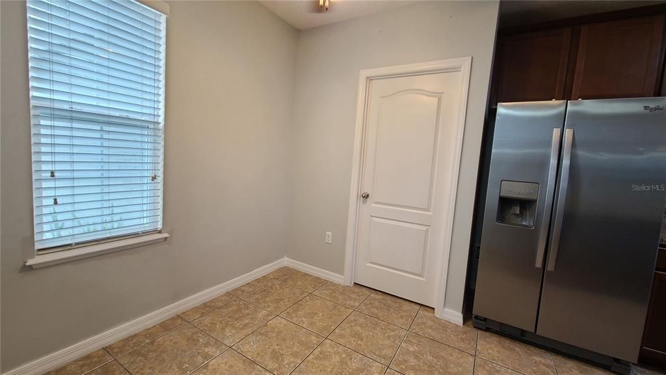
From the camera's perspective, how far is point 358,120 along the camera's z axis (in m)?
2.52

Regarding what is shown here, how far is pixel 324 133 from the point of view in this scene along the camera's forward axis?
2.74m

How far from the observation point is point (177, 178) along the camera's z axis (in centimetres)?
194

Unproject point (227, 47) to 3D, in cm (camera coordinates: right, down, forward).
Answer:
(-88, -116, 216)

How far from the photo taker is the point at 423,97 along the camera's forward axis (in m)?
2.26

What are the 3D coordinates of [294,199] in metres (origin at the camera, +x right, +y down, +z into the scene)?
(-0.45, 0.14, 2.99)

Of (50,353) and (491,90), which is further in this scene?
(491,90)

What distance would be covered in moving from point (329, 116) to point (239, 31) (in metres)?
1.09

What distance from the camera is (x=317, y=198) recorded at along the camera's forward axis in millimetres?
2832

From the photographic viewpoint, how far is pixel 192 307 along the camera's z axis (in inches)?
83.4

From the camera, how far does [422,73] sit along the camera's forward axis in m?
2.23

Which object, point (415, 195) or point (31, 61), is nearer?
point (31, 61)

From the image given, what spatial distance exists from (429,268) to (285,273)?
1.51 meters

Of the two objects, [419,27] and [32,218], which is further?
[419,27]

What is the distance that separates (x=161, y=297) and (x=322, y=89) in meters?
2.33

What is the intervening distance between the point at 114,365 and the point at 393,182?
91.7 inches

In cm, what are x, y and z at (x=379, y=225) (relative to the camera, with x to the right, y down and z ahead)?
(46, 37, 254)

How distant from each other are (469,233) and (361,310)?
3.62ft

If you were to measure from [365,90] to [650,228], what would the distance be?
2195 millimetres

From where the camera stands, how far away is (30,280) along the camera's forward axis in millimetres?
1352

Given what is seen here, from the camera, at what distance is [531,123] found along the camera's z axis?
5.85 feet
